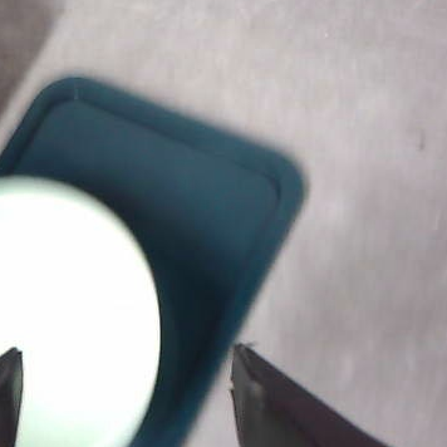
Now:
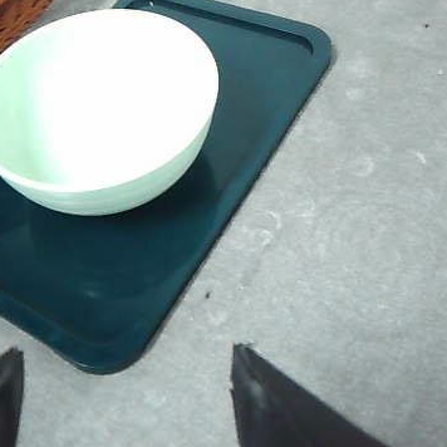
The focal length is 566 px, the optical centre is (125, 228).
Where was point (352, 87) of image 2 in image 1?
[328, 245]
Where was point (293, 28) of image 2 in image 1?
[255, 158]
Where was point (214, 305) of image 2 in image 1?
out of view
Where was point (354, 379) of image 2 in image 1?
out of view
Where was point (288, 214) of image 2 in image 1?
hidden
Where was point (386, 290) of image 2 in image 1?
out of view
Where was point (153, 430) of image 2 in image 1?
out of view
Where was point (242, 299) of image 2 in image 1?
out of view
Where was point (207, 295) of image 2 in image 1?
out of view
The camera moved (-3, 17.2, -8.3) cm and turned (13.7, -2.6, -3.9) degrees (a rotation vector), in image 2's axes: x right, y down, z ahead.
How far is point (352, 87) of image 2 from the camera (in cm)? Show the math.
Same point in image 1: (328, 245)
Lens distortion: small
Without the rotation = (328, 245) rotated by (-13.7, 2.6, 3.9) degrees = (360, 401)
Shift in y = 401 − 87 = 314 px
Pixels from centre = 401 − 228 = 173 px
Depth = (focal length × move down − pixels from centre × move ahead) ÷ shift = (566 × 17.2 − 173 × (-8.3)) ÷ 314 = (9735.2 − (-1435.9)) ÷ 314 = 11171.1 ÷ 314 = 35.6 cm
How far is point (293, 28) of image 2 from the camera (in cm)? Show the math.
Same point in image 1: (255, 158)
Lens distortion: small
Without the rotation = (255, 158) rotated by (-13.7, 2.6, 3.9) degrees = (282, 304)
Shift in y = 304 − 28 = 276 px
Pixels from centre = 304 − 228 = 76 px
Depth = (focal length × move down − pixels from centre × move ahead) ÷ shift = (566 × 17.2 − 76 × (-8.3)) ÷ 276 = (9735.2 − (-630.8)) ÷ 276 = 10366 ÷ 276 = 37.6 cm
